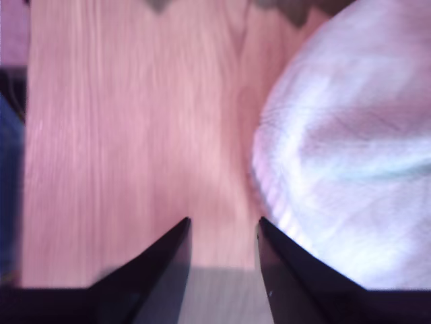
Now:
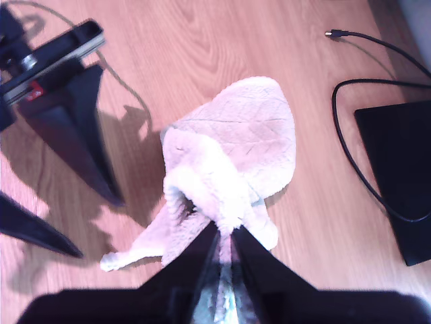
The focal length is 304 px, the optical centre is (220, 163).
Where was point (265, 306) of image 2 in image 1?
on the gripper
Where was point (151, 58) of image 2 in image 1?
out of view
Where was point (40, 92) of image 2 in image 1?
out of view
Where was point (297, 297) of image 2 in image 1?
on the gripper
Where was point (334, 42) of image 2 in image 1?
out of view
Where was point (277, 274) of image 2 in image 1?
on the gripper
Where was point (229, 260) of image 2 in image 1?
moved
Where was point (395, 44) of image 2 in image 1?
out of view
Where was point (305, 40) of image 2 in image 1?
out of view
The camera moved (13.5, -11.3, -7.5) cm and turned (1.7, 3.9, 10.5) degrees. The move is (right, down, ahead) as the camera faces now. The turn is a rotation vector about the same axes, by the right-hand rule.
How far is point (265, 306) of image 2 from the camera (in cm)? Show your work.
In image 1: it moves with the camera, so can't triangulate
Depth ≈ 6.9 cm
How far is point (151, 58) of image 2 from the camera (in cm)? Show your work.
In image 1: out of view, so can't triangulate
Depth ≈ 30.7 cm
